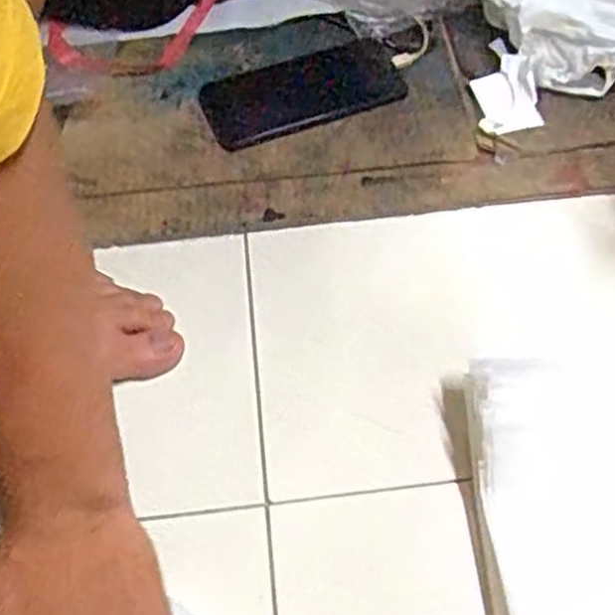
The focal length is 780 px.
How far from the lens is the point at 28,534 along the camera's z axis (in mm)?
374

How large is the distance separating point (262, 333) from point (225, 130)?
7.59 inches

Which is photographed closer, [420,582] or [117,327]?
[420,582]

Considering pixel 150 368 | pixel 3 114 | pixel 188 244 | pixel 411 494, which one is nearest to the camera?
pixel 3 114

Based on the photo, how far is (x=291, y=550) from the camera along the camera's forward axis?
1.470 feet

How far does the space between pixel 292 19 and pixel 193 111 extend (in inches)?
5.13

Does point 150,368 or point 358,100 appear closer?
point 150,368

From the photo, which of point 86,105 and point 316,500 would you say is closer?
point 316,500

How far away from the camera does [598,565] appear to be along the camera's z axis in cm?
41.6

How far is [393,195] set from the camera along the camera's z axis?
60.1 cm

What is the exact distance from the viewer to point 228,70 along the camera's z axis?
2.253ft

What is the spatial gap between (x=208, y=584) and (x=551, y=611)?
0.185 meters

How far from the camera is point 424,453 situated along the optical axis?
0.483 m

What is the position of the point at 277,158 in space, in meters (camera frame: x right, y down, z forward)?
(-0.024, -0.118, 0.621)

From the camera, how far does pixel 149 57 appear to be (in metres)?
0.692

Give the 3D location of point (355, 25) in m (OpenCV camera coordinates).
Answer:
(0.042, -0.249, 0.688)

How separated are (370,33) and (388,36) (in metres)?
0.017

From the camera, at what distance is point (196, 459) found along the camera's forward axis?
0.481 m

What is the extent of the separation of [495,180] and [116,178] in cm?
29.3

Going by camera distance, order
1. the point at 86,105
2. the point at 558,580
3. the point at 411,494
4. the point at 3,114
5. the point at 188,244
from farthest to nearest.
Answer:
the point at 86,105 > the point at 188,244 > the point at 411,494 > the point at 558,580 > the point at 3,114

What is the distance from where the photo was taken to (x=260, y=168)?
0.614m

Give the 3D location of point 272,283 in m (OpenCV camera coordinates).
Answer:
(-0.025, -0.017, 0.560)

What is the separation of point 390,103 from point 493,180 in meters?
0.112
